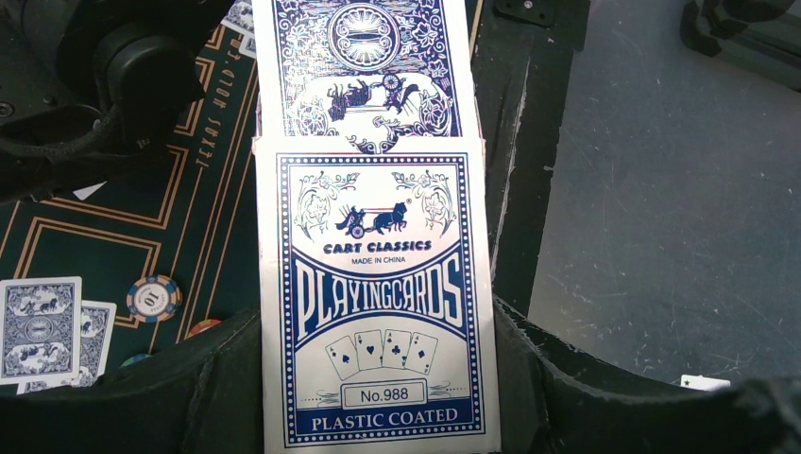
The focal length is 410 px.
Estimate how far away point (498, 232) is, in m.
0.424
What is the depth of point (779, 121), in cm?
49.7
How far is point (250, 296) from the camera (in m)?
0.381
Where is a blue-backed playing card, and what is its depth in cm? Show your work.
Location: (40, 302)
Endpoints: (40, 278), (40, 379)
Apparent size = 379 - 278 = 101 px
True size: about 8.7 cm
Depth = focal length * true size / apparent size = 410 * 8.7 / 101 = 35.3 cm
